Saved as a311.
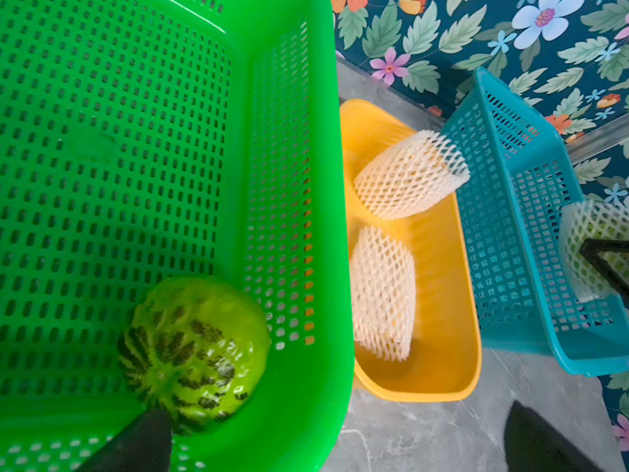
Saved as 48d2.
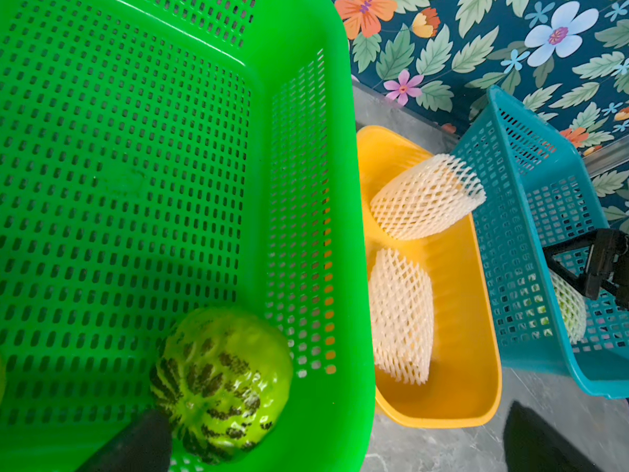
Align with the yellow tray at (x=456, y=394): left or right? Right.
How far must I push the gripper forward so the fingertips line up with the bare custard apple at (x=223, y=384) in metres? 0.056 meters.
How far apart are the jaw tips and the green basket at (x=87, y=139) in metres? 0.248 meters.
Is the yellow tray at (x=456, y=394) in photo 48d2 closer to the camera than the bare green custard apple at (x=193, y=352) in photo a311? No.
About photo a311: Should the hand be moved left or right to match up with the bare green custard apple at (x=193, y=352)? Left.
